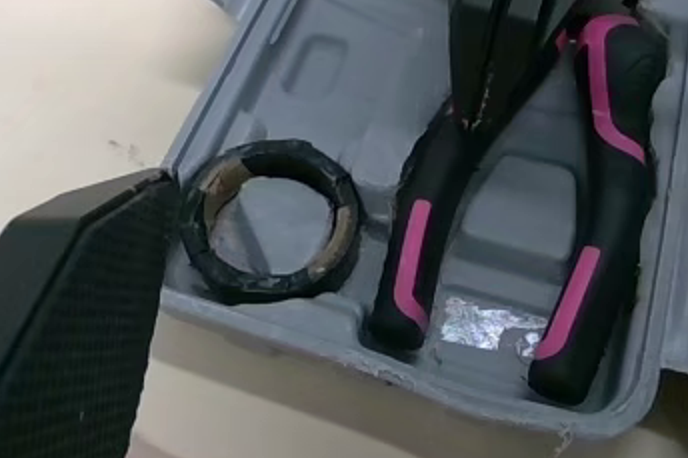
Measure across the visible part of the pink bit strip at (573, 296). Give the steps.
Real size ~ 2.7 cm
Endpoints: (545, 359), (596, 248)
Size in the image = sqrt((596 - 545)**2 + (359 - 248)**2) = 122 px
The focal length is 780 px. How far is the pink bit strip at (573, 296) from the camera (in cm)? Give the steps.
Distance = focal length * real size / size in the image = 780 * 2.7 / 122 = 17.3 cm
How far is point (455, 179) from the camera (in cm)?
18.8
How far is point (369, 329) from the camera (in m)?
0.177
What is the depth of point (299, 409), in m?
0.186
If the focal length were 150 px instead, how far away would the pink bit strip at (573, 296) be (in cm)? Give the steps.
Distance = focal length * real size / size in the image = 150 * 2.7 / 122 = 3.3 cm
